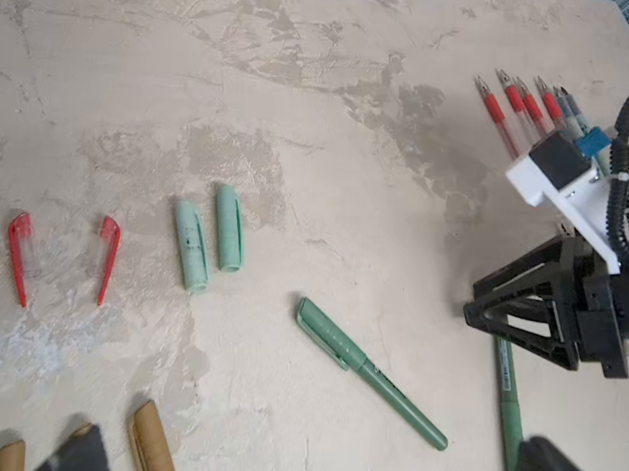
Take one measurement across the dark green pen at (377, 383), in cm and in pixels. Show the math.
Real size ≈ 13.7 cm
Edges: (297, 306), (444, 448)
Size in the image = √((444 - 297)² + (448 - 306)²) = 204 px
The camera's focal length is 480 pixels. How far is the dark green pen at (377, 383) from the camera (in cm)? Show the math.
Distance = focal length × real size / size in the image = 480 × 13.7 / 204 = 32.2 cm
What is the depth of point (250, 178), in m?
0.370
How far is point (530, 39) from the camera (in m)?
0.632
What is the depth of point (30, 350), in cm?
26.6
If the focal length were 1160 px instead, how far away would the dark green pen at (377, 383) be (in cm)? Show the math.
Distance = focal length × real size / size in the image = 1160 × 13.7 / 204 = 77.9 cm
